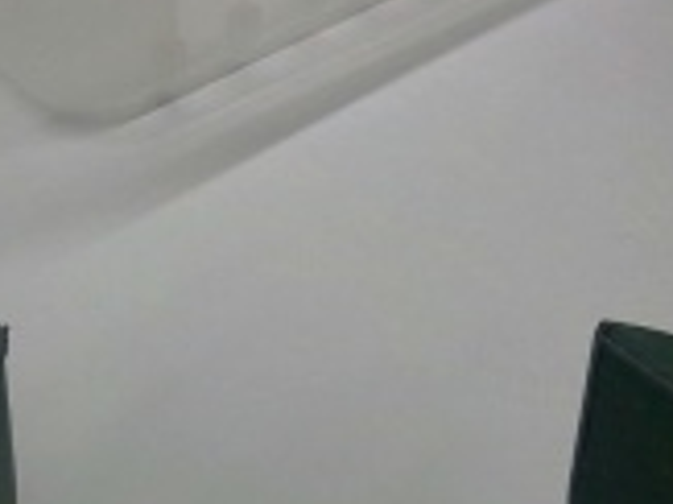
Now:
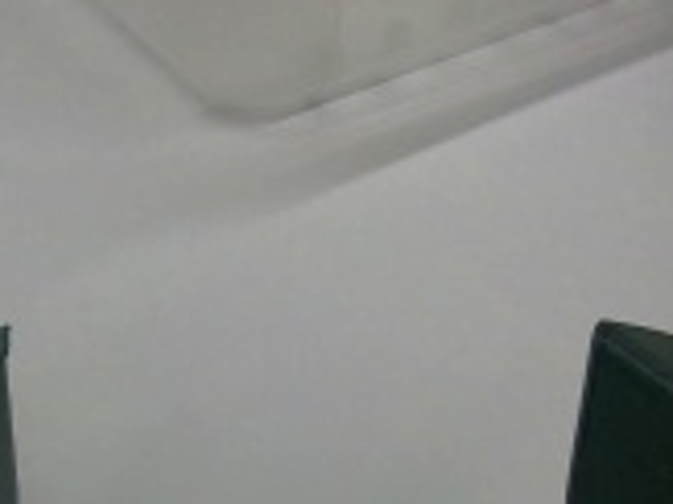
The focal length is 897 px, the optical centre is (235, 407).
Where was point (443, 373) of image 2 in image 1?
[307, 388]
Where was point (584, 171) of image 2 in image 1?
[455, 146]
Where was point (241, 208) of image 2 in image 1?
[88, 224]
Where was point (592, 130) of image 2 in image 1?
[463, 99]
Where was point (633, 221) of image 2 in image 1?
[507, 195]
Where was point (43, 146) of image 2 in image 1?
out of view
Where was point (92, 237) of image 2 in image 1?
out of view
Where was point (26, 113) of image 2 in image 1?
out of view
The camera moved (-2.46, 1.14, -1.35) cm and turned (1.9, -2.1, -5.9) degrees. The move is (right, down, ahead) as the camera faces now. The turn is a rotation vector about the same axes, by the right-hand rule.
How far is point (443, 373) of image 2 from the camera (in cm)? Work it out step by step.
Match in image 1: (307, 388)
Lens distortion: small
Corrected for the turn = (307, 388) rotated by (-1.9, 2.1, 5.9) degrees = (340, 427)
Disparity in x = 340 - 443 = -103 px
Pixels from centre = 340 - 235 = 105 px
Depth = (focal length * move right - pixels from centre * move ahead) / disparity = (897 * (-2.46) - 105 * (-1.35)) / (-103) = (-2206.62 - (-141.75)) / (-103) = -2064.87 / (-103) = 20.0 cm
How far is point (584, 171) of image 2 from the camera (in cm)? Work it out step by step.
Match in image 1: (455, 146)
Lens distortion: small
Corrected for the turn = (455, 146) rotated by (-1.9, 2.1, 5.9) degrees = (512, 201)
Disparity in x = 512 - 584 = -72 px
Pixels from centre = 512 - 235 = 277 px
Depth = (focal length * move right - pixels from centre * move ahead) / disparity = (897 * (-2.46) - 277 * (-1.35)) / (-72) = (-2206.62 - (-373.95)) / (-72) = -1832.67 / (-72) = 25.5 cm
